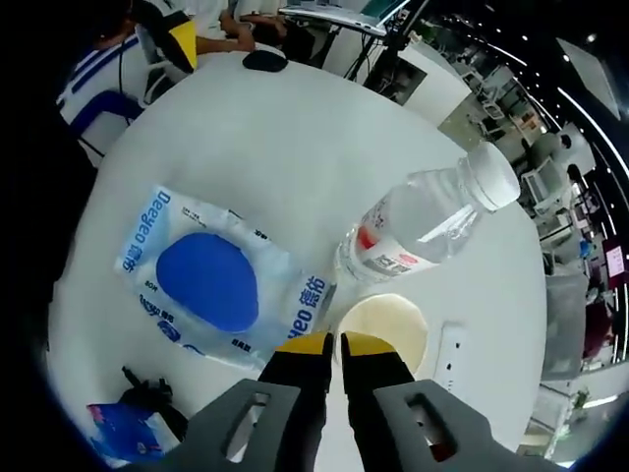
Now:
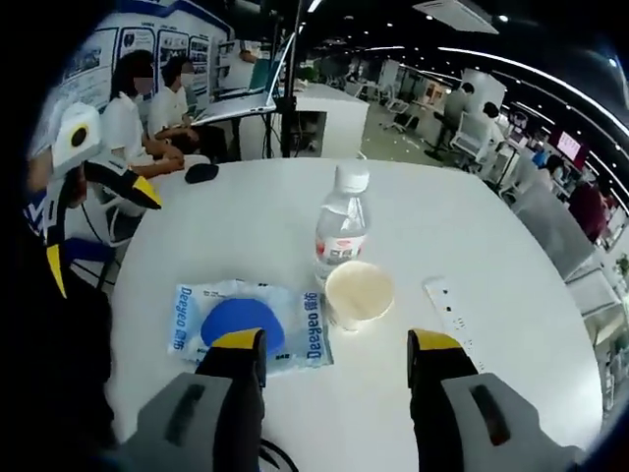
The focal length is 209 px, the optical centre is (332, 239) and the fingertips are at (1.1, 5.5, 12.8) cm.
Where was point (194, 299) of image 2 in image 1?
[168, 212]
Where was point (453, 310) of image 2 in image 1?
[452, 369]
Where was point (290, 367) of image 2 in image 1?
[246, 363]
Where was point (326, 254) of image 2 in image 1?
[372, 253]
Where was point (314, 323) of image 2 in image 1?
[301, 325]
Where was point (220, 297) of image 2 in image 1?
[200, 225]
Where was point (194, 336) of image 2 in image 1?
[148, 262]
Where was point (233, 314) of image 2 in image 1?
[205, 256]
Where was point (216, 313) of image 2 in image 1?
[185, 244]
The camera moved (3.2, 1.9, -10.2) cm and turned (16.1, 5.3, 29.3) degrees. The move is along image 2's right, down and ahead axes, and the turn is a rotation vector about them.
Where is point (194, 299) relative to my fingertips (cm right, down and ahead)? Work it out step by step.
Match in image 1: (168, 212)
Lens distortion: noticeable, but triangulation still works here
Corrected for the turn = (168, 212) rotated by (-16.1, -5.3, -29.3) degrees = (148, 371)
Parallax in y = 371 - 299 = 72 px
Pixels from centre = 371 - 239 = 132 px
Depth = (focal length × move down - pixels from centre × move ahead) / parallax = (209 × 1.9 - 132 × (-10.2)) / 72 = (397.1 - (-1346.4)) / 72 = 1743.5 / 72 = 24.2 cm
Right of the camera ≈ -19.9 cm
Down from the camera ≈ 8.6 cm
Offset = (right, down, depth) - fingertips = (-19.9, 8.6, 24.2) - (1.1, 5.5, 12.8) = (-21.0, 3.1, 11.4) cm
Between the fingers? no
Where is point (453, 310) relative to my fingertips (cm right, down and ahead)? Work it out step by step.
Match in image 1: (452, 369)
Lens distortion: too large to triangulate
Estimated depth ≈ 29.4 cm
Right of the camera ≈ 20.3 cm
Down from the camera ≈ 11.8 cm
Offset = (right, down, depth) - fingertips = (20.3, 11.8, 29.4) - (1.1, 5.5, 12.8) = (19.2, 6.3, 16.6) cm
Between the fingers? no
